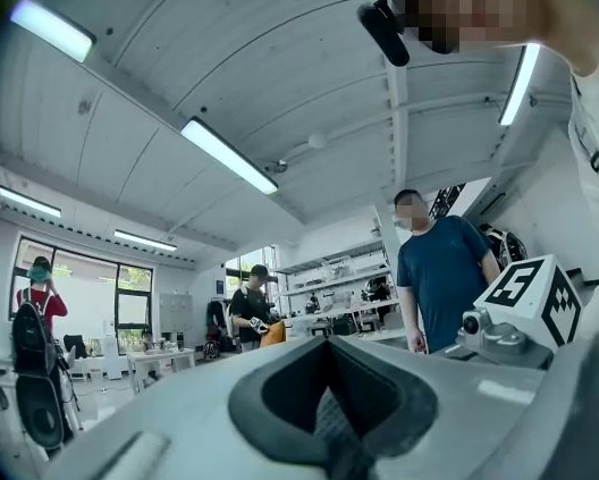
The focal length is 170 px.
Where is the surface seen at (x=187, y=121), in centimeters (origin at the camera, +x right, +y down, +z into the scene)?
(-91.3, -94.1, 113.1)

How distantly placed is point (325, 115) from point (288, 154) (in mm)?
580

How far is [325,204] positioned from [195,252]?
3.594 metres

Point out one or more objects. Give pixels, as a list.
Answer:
- garment (339, 430)

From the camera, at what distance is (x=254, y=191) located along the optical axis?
254.3cm

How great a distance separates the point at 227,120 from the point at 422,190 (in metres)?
3.013

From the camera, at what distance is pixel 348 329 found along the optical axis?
2090mm

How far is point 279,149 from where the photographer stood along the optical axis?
1.911 metres

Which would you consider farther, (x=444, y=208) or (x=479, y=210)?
(x=444, y=208)

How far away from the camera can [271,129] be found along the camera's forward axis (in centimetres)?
166.3

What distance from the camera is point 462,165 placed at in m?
2.159

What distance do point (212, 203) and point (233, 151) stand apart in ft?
4.754

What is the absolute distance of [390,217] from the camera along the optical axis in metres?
2.517

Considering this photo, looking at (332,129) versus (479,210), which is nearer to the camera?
(332,129)

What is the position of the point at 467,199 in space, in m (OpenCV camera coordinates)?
(4.024, -1.084, 2.946)

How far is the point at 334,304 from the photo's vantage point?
87.52 inches

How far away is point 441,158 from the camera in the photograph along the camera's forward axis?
206.7 centimetres

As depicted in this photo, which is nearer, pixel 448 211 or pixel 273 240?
pixel 273 240
